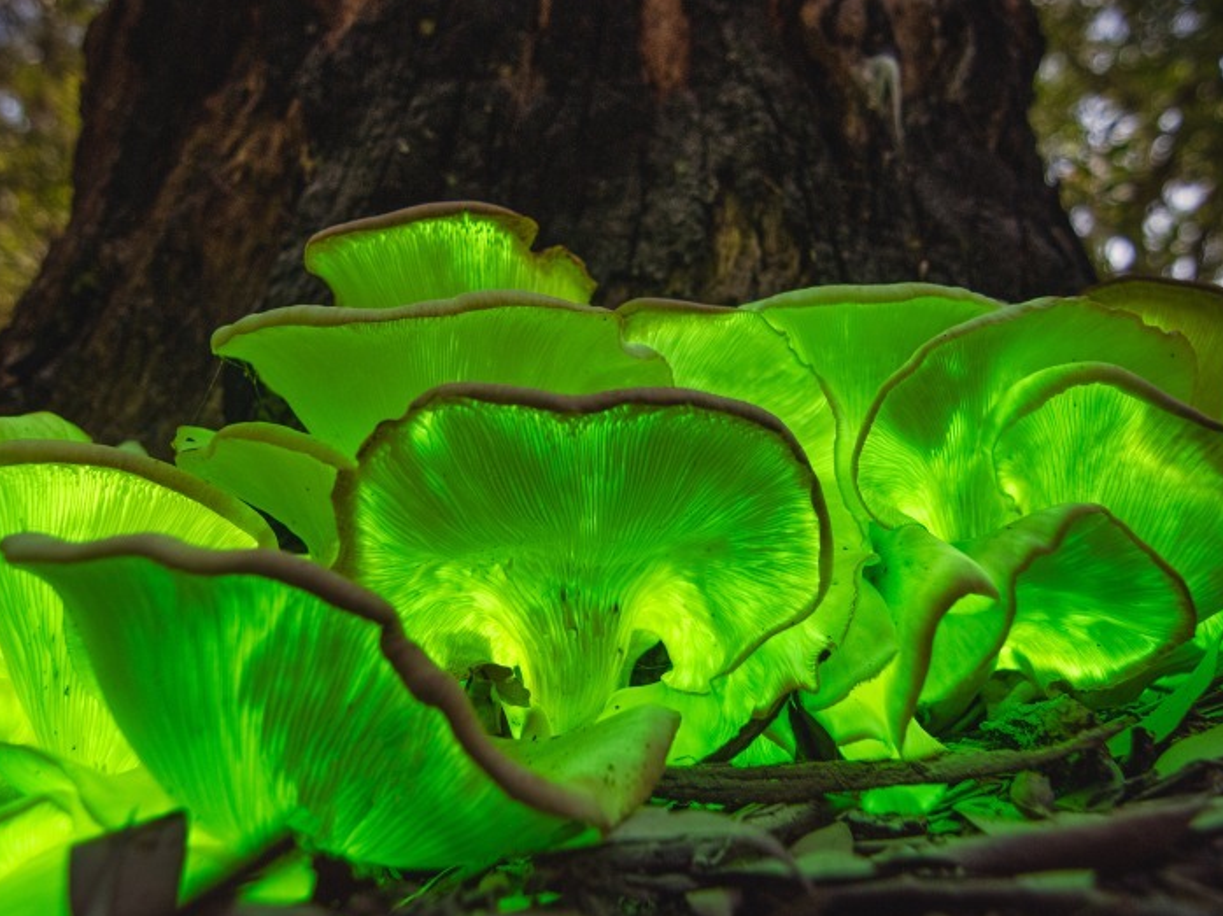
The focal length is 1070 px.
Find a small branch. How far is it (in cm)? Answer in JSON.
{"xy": [859, 773], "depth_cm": 32.6}
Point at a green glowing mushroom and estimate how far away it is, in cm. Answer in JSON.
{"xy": [325, 710], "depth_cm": 26.0}
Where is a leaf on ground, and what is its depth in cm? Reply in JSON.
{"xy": [1074, 839], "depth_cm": 25.4}
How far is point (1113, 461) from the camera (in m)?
0.352
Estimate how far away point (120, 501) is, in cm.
32.2
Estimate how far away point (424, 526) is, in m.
0.317
